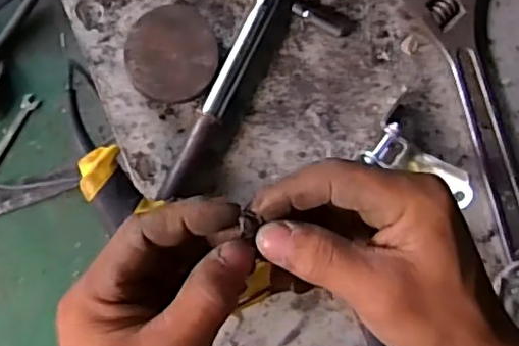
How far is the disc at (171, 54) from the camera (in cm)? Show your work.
Opposite edges: (171, 4), (171, 105)
Real size: about 9.1 cm
Apparent size = 105 - 4 = 101 px
Focal length: about 610 px
Distance = focal length * real size / apparent size = 610 * 9.1 / 101 = 55.0 cm
